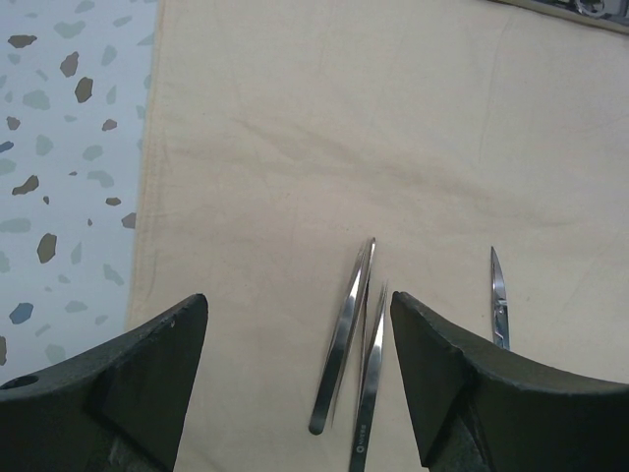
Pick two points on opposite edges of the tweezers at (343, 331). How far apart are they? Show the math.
Actual span: about 13.8 cm
Edges: (313, 434), (372, 238)
Span in pixels = sqrt((372 - 313)^2 + (434 - 238)^2) = 205 px
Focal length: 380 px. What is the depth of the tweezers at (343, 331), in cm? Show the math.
Distance = focal length * actual span / span in pixels = 380 * 13.8 / 205 = 25.6 cm
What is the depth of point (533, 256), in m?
0.284
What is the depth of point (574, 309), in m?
0.280
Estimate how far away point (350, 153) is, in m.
0.284
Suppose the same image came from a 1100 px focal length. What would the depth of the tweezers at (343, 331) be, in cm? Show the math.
Distance = focal length * actual span / span in pixels = 1100 * 13.8 / 205 = 74.0 cm
